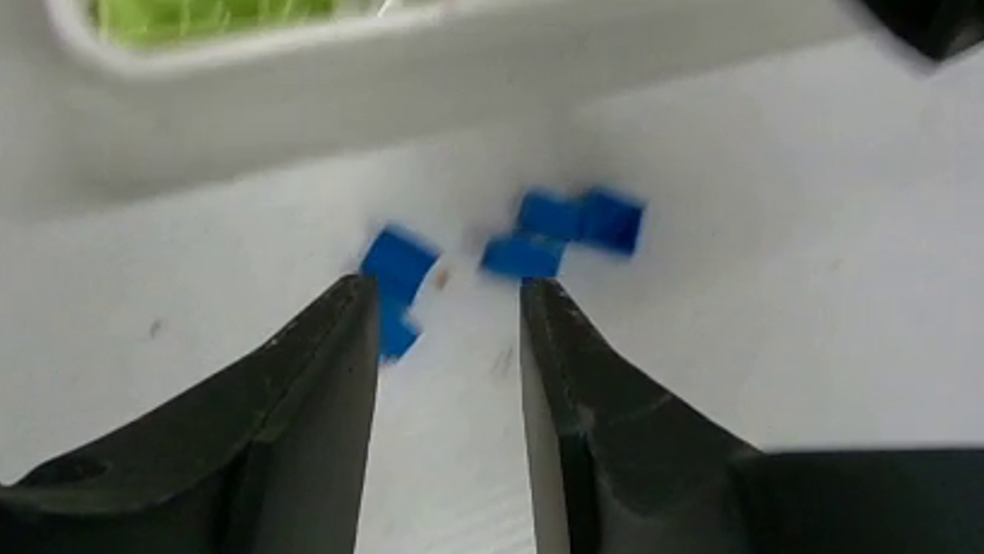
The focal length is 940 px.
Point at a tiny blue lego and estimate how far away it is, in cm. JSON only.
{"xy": [400, 258], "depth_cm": 23.5}
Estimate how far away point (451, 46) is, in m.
0.24
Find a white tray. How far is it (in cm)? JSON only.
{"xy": [559, 54], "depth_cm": 26.5}
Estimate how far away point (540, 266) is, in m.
0.24
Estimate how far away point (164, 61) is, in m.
0.17
